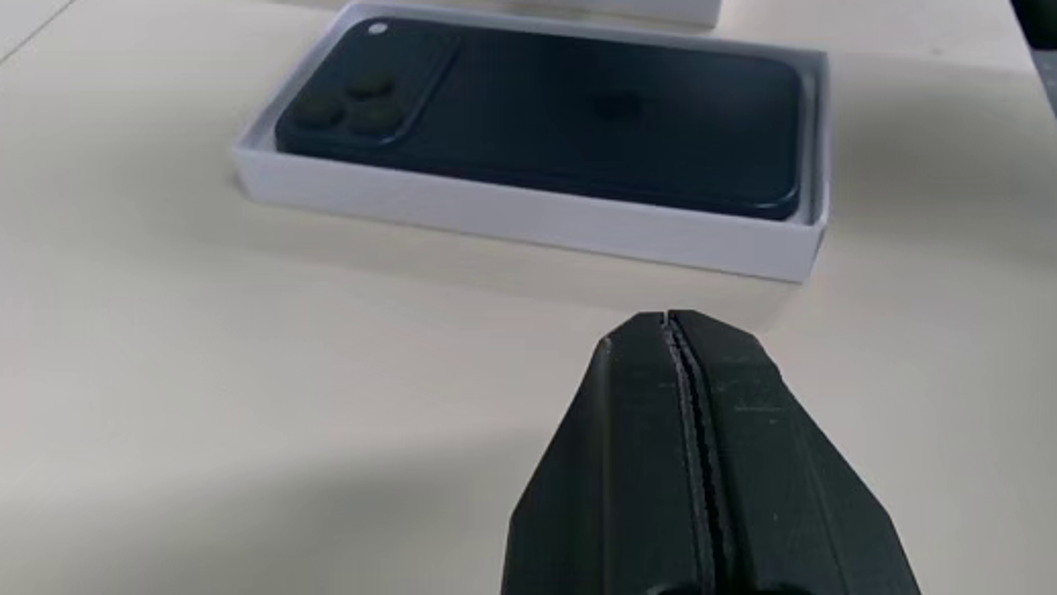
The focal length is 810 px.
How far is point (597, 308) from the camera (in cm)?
20.3
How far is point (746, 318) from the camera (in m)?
0.201
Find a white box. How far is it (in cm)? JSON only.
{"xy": [746, 245], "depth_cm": 20.8}
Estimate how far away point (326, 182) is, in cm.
21.9
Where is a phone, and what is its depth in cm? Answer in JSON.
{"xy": [646, 123], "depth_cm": 23.1}
